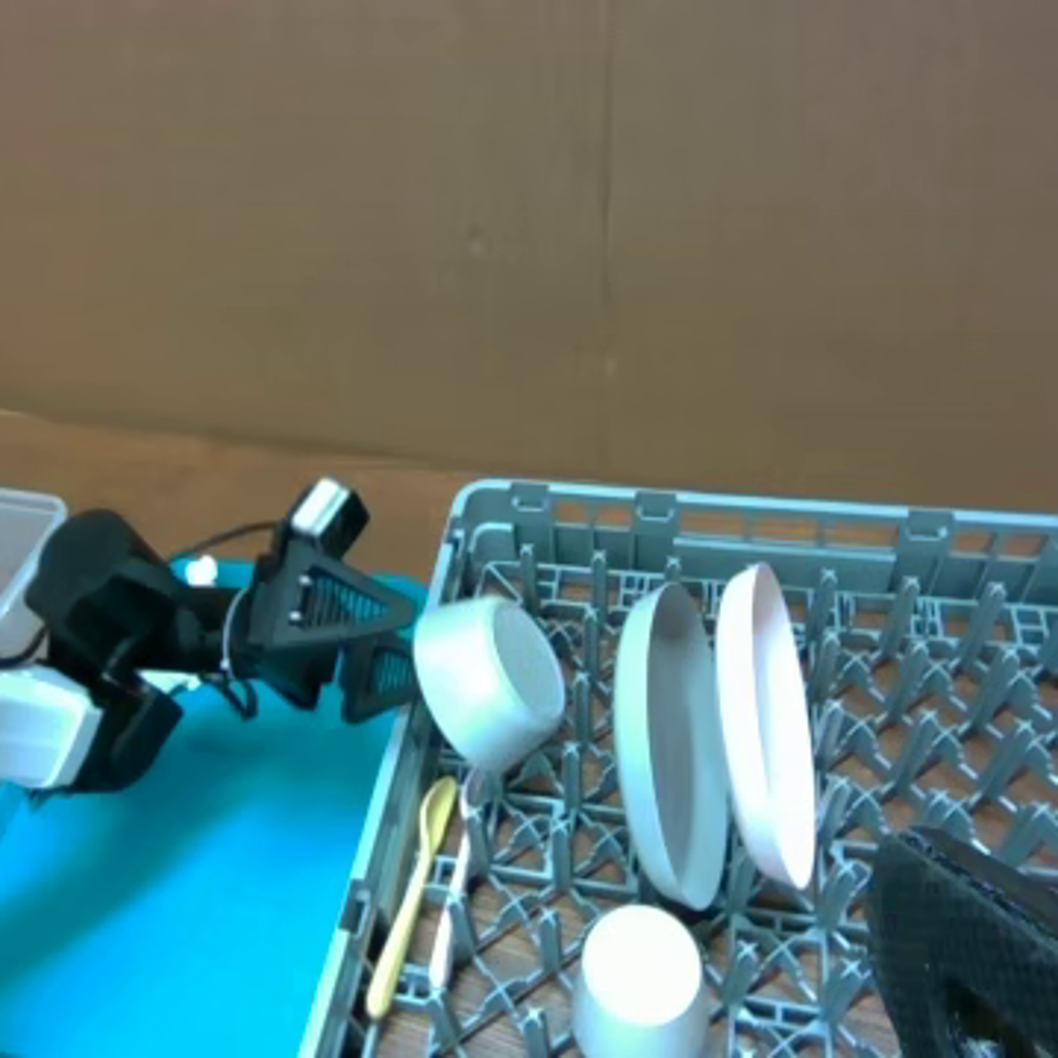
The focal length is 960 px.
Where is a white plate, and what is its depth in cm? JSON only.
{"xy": [653, 724], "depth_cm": 50.2}
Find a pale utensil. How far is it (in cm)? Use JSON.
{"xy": [439, 797], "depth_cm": 63.4}
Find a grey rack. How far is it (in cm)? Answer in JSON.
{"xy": [1027, 703], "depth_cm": 64.3}
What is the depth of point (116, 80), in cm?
72.6
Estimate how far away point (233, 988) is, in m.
0.605
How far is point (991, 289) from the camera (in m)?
0.629
